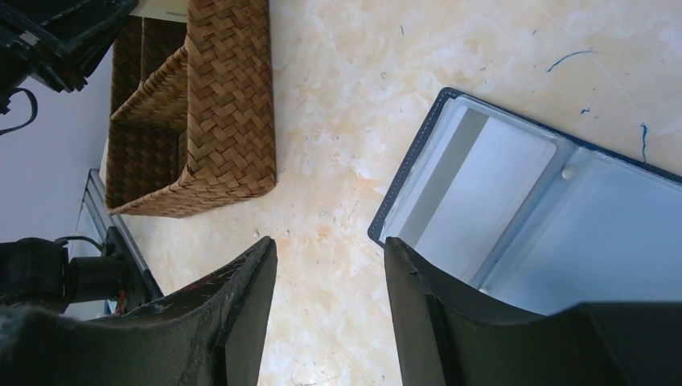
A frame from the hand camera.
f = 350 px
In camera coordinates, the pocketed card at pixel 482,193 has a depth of 17.6 centimetres.
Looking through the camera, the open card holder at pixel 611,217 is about 13.9 centimetres away.
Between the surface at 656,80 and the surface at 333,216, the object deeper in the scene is the surface at 333,216.
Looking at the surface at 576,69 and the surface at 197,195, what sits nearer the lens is the surface at 576,69.
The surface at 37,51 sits 24.4 centimetres from the camera.
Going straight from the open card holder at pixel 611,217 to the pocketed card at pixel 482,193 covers 5.4 centimetres.
